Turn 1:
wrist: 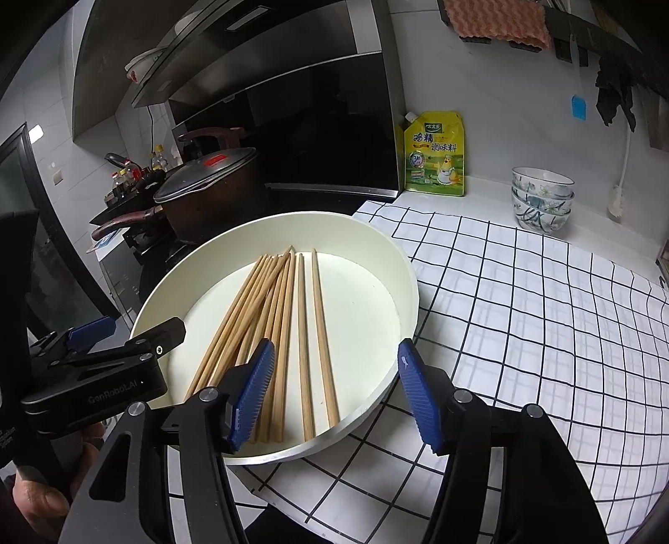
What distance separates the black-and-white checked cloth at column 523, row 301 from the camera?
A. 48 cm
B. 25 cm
B

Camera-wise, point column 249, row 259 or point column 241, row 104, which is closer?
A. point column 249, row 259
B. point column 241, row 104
A

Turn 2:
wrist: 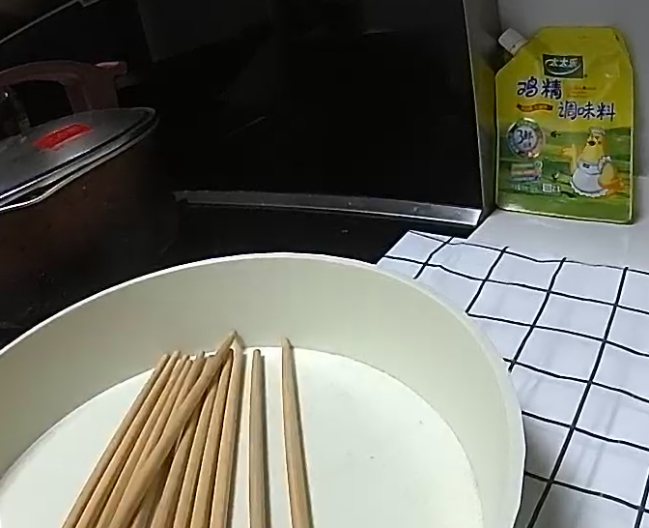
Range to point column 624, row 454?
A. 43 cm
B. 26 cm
B

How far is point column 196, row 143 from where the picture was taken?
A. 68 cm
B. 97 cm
A

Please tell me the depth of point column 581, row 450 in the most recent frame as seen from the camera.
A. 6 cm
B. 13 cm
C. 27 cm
C

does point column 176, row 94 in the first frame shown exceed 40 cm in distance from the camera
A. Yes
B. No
A

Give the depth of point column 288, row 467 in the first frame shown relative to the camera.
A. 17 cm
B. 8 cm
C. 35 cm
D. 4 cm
A

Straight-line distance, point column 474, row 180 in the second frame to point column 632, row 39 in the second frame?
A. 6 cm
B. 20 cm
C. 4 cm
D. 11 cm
B

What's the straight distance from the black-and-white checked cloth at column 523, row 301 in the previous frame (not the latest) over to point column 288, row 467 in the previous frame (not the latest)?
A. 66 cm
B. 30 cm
B

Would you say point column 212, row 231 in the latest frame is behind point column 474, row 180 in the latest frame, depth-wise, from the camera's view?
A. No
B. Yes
B

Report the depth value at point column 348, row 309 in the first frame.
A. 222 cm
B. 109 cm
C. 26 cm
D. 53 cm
C

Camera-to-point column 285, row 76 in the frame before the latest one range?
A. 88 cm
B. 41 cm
B

